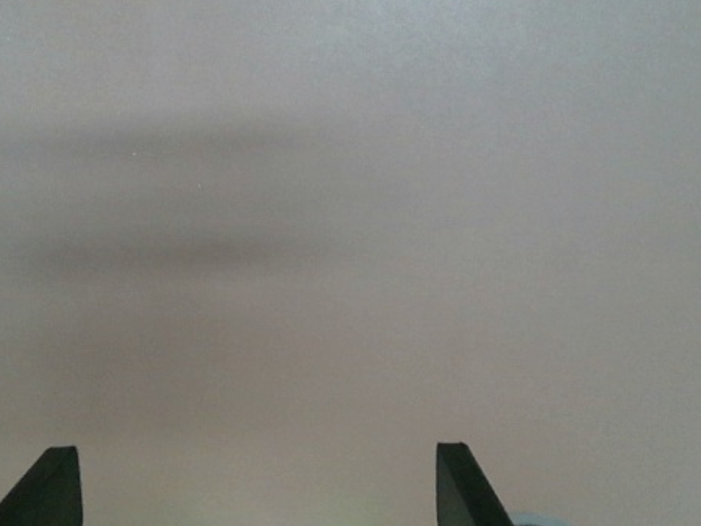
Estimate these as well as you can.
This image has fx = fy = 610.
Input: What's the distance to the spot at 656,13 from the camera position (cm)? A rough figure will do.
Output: That's 54 centimeters.
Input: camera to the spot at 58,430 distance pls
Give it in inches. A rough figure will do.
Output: 26 inches from the camera.
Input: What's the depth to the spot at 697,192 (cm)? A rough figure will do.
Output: I'd estimate 60 centimeters.
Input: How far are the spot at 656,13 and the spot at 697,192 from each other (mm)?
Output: approx 174 millimeters
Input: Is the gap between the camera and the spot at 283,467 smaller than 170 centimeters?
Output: Yes.
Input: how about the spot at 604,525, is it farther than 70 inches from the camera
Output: No.
